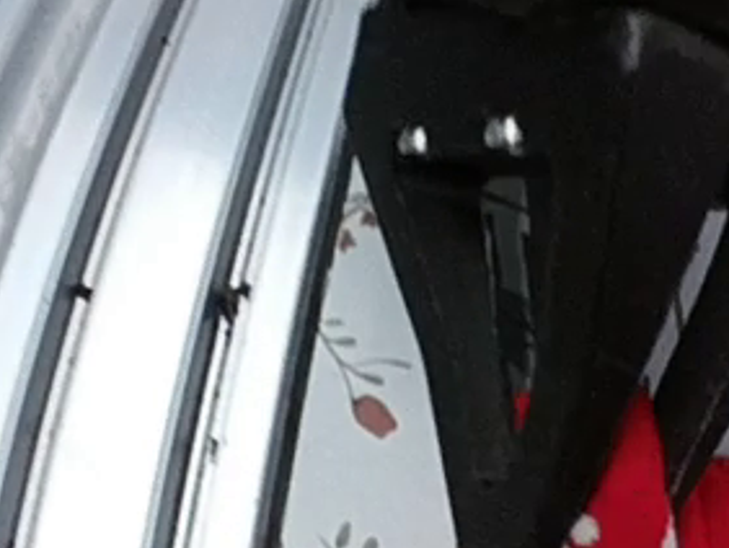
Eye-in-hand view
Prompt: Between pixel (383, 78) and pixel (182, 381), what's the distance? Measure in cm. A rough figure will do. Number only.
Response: 6

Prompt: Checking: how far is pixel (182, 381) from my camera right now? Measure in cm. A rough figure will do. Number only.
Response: 15

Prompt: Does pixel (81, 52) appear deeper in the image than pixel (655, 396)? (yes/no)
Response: yes

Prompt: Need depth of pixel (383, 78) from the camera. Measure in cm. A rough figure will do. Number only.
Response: 13

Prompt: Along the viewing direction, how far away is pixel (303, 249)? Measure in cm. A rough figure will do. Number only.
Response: 16

